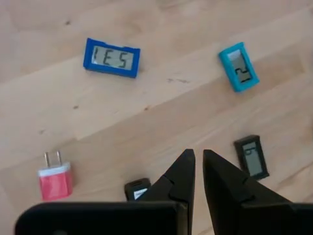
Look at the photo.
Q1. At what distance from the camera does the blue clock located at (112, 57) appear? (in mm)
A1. Maybe 257 mm.

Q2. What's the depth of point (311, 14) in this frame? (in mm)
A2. Approximately 315 mm.

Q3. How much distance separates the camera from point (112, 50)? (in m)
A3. Roughly 0.257 m.

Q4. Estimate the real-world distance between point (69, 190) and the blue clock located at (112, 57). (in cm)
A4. 15.8 cm

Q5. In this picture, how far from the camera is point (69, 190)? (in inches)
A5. I'd say 9.6 in.

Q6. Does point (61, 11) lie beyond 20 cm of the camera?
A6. yes

